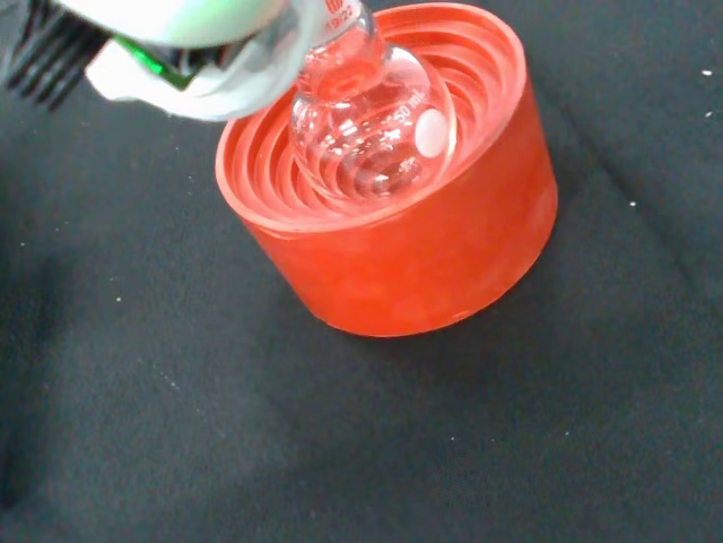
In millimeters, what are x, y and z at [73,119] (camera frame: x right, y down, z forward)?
(-150, -79, 360)

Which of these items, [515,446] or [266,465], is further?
[266,465]

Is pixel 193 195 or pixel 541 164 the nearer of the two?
pixel 541 164

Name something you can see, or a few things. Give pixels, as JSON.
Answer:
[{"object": "small clear glass round-bottom flask", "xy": [371, 120]}]

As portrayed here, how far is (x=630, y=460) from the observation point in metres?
0.164

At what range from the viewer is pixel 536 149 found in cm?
19.0

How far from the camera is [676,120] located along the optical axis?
22.0 cm

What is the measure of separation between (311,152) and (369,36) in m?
0.036

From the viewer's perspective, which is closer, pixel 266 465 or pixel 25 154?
pixel 266 465

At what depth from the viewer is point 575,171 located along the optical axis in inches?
8.72

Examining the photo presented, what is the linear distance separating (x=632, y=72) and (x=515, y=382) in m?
0.122

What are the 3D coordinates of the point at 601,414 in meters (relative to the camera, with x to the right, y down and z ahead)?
(0.059, 0.035, 0.172)

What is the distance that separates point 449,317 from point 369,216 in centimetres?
4.6

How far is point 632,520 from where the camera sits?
0.156 metres

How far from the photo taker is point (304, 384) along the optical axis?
0.210m

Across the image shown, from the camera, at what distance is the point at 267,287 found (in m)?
0.240

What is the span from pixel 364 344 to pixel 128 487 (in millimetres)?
83

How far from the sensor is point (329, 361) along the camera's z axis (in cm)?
21.1
